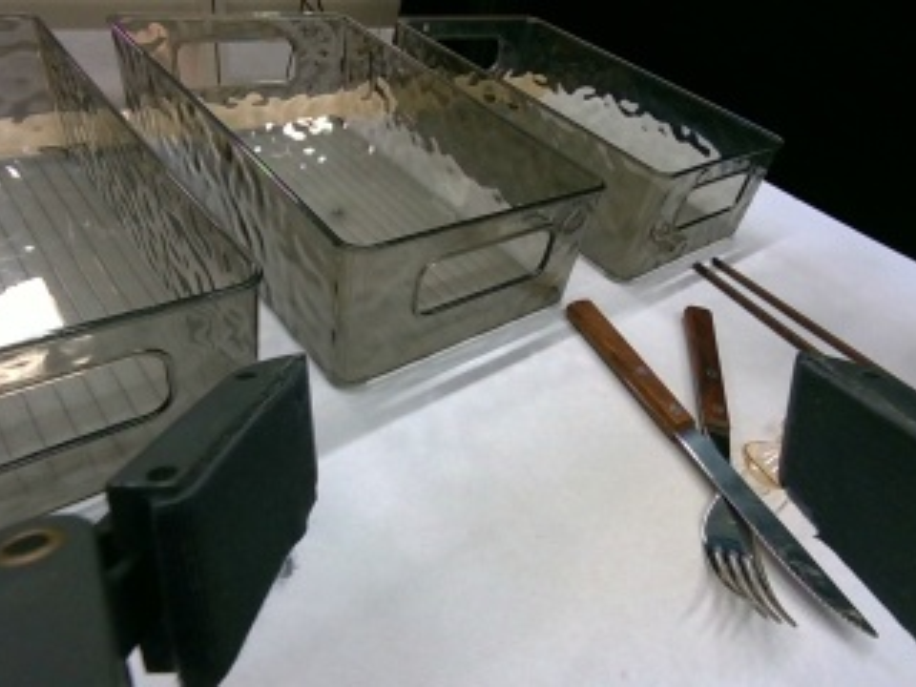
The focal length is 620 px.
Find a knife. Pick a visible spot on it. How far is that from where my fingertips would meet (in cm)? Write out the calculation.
Where the fingertips would meet: at (553, 385), depth ≈ 11.4 cm
Knife: at (671, 416), depth ≈ 29.4 cm
Ahead = object depth − fingertip depth = 29.4 − 11.4 = 18.0 cm
Right of the fingertips ≈ 7.1 cm
Down from the fingertips ≈ 2.7 cm
Distance = √(ahead² + right² + down²) = √(18.0² + 7.1² + 2.7²) = 19.5 cm
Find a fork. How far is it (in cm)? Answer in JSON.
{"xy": [731, 551], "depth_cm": 25.2}
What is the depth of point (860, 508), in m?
0.079
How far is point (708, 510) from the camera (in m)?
0.268
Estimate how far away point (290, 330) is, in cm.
29.3
